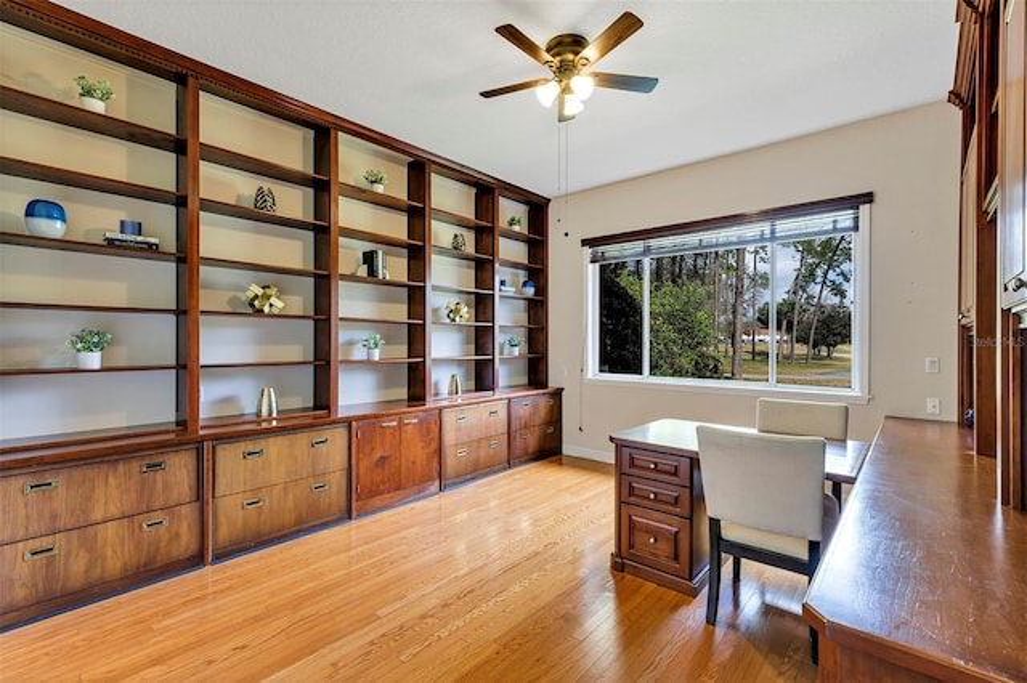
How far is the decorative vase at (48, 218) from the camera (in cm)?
243.5
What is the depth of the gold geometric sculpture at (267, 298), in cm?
329.7
